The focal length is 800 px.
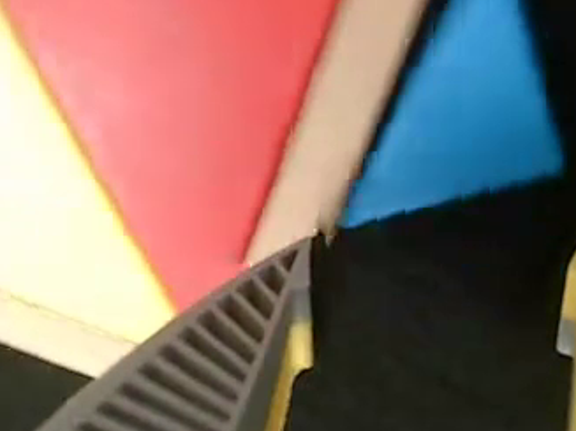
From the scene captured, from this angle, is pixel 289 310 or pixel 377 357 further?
pixel 377 357

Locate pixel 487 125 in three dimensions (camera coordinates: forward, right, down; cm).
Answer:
(12.2, 3.1, -1.4)

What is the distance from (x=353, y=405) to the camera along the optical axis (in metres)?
0.149

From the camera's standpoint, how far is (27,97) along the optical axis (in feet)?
0.430

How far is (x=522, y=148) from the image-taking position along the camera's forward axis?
0.123 meters

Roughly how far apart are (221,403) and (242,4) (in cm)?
5.6

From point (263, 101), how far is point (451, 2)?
0.105ft

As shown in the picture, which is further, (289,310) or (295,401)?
(295,401)

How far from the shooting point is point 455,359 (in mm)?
141

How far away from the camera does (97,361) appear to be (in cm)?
15.2

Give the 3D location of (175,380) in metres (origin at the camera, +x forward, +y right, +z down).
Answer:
(0.097, -0.013, 0.019)

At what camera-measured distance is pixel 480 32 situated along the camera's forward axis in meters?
0.117

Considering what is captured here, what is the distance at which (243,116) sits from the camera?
123 mm

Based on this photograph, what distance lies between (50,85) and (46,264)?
33mm

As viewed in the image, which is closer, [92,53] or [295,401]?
[92,53]

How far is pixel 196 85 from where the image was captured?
12.3 centimetres

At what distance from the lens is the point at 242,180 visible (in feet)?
0.419

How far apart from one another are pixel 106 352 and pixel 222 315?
0.164 ft

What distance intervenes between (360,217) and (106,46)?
0.048 meters

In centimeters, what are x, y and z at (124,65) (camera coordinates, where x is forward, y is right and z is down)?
(12.4, -2.5, -2.3)

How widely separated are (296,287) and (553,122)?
47 mm
